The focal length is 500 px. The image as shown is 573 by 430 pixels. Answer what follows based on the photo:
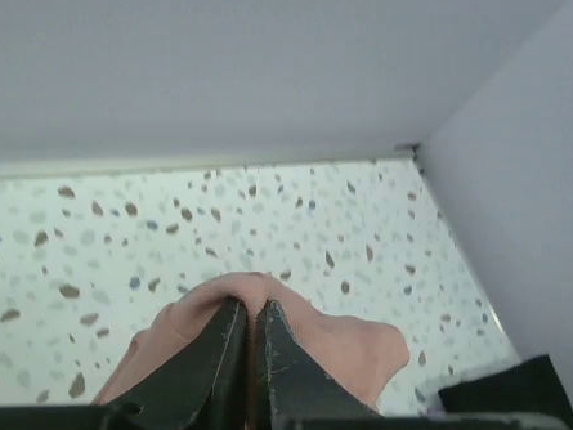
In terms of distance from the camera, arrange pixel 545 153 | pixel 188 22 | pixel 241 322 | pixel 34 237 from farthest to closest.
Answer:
pixel 545 153
pixel 34 237
pixel 188 22
pixel 241 322

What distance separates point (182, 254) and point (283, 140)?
25.7 centimetres

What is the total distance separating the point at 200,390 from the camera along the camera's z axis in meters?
0.080

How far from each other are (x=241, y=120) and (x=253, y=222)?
141 millimetres

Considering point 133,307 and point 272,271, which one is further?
point 272,271

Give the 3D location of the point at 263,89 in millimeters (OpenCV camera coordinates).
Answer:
(-30, -163, 655)

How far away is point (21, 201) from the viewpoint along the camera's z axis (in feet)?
1.871

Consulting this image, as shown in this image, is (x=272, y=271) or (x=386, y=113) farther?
(x=386, y=113)

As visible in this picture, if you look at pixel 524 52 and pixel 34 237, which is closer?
pixel 34 237

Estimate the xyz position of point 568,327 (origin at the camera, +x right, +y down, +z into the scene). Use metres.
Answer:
(0.424, 0.170, 0.750)

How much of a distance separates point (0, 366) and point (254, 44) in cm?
43.0

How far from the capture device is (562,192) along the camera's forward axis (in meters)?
0.746

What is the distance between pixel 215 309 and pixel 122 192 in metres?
0.528

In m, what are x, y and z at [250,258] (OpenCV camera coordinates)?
(-0.048, 0.057, 0.663)

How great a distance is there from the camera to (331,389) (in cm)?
8.2

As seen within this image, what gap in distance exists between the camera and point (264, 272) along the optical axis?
0.662 meters

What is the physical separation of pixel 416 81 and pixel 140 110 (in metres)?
0.412

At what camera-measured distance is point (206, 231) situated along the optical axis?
2.151 ft

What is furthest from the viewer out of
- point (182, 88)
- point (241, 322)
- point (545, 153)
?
point (545, 153)

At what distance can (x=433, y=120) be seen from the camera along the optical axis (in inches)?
35.29

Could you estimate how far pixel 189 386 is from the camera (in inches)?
3.20

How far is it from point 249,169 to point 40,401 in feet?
1.336

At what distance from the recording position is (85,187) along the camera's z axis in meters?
0.614
